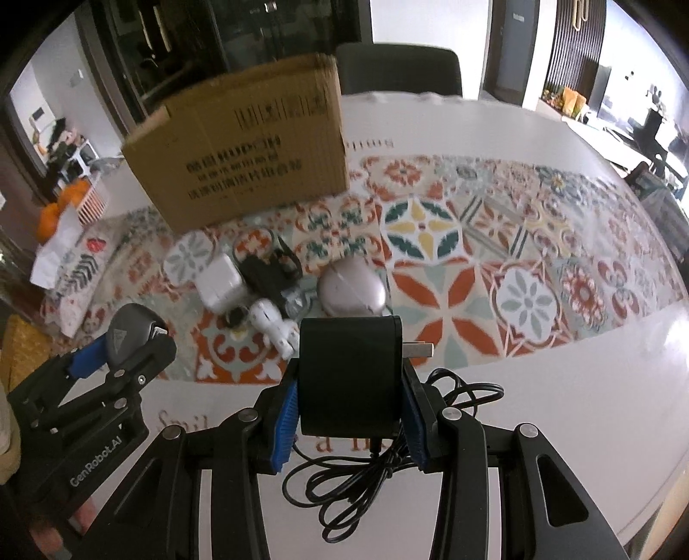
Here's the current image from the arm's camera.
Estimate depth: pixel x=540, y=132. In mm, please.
387

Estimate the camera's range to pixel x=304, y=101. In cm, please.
18.5

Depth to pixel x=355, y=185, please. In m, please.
0.307

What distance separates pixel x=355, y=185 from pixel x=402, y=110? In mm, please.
273

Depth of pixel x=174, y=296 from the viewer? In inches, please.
10.0

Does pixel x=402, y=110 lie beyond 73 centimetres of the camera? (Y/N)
N

